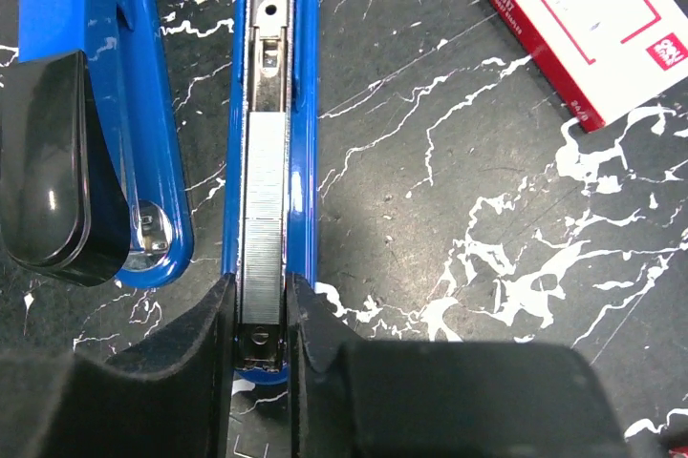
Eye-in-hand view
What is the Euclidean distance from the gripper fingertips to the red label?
About 15.5 cm
